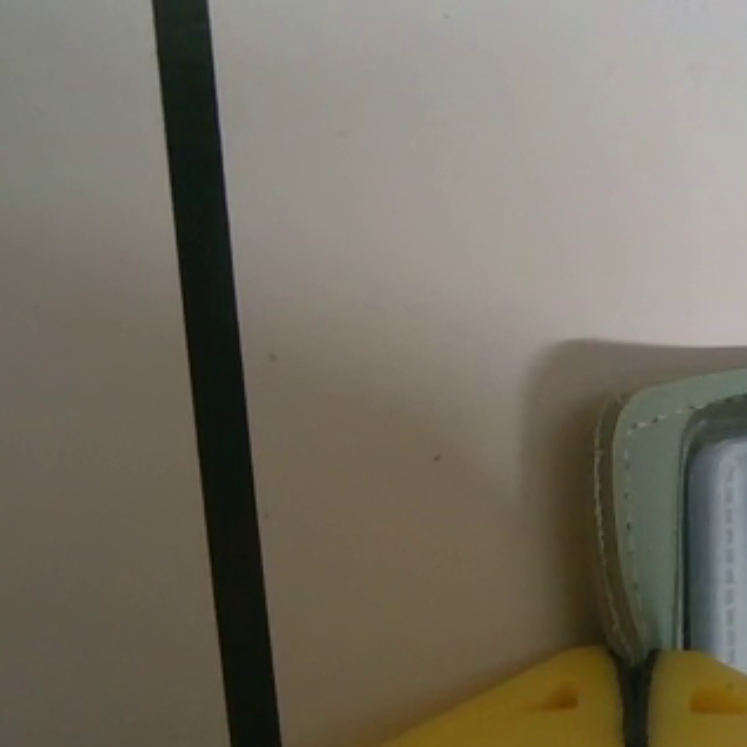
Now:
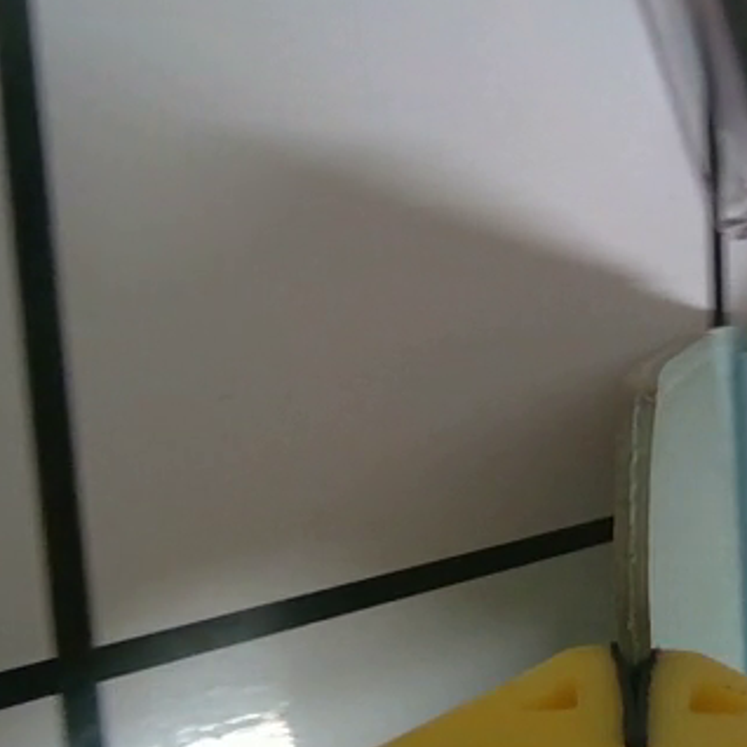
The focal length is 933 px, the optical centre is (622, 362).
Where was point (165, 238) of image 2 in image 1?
[375, 256]
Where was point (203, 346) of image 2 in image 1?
[420, 393]
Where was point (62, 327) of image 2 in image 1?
[254, 377]
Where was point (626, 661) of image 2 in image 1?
on the gripper
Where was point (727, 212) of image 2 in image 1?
out of view
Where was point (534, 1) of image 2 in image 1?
out of view
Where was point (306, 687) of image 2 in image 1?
out of view
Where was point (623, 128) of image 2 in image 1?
out of view
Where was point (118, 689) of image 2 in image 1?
out of view
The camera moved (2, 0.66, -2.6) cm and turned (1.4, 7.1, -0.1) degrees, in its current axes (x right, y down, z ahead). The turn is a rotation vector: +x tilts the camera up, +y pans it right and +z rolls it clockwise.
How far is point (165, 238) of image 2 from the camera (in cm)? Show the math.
Same point in image 1: (375, 256)
Lens distortion: small
With the camera's turn undone = (375, 256) rotated by (-1.4, -7.1, 0.1) degrees = (247, 275)
Disparity in x = 247 - 165 = 82 px
Pixels from centre = 247 - 622 = -375 px
Depth = (focal length · move right - pixels from centre · move ahead) / disparity = (933 · 2 - (-375) · (-2.6)) / 82 = (1866 - 975) / 82 = 891 / 82 = 10.9 cm
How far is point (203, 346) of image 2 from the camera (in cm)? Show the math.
Same point in image 1: (420, 393)
Lens distortion: small
With the camera's turn undone = (420, 393) rotated by (-1.4, -7.1, 0.1) degrees = (295, 417)
Disparity in x = 295 - 203 = 92 px
Pixels from centre = 295 - 622 = -327 px
Depth = (focal length · move right - pixels from centre · move ahead) / disparity = (933 · 2 - (-327) · (-2.6)) / 92 = (1866 - 850.2) / 92 = 1015.8 / 92 = 11.0 cm
